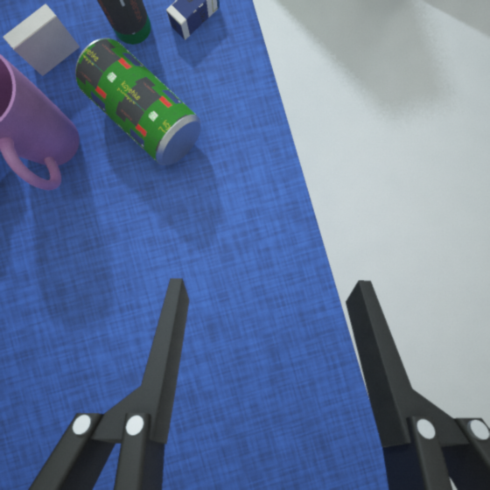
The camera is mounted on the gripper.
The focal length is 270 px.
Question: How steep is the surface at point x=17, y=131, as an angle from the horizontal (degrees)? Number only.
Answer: 87

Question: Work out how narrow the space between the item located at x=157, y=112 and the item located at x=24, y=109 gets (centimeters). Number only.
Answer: 3.1

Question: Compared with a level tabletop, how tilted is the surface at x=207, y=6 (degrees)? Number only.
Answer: 89

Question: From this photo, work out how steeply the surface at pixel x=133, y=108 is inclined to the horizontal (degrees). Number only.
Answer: 22

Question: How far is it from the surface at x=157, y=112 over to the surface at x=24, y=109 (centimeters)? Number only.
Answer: 11.1

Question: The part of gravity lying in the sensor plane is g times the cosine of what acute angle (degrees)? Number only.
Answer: 88

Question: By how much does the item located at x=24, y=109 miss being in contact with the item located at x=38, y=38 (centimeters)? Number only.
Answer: 4.3

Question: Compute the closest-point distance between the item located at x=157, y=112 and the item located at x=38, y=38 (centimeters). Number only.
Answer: 6.2

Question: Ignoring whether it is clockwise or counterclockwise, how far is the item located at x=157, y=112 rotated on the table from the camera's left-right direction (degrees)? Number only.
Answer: 43

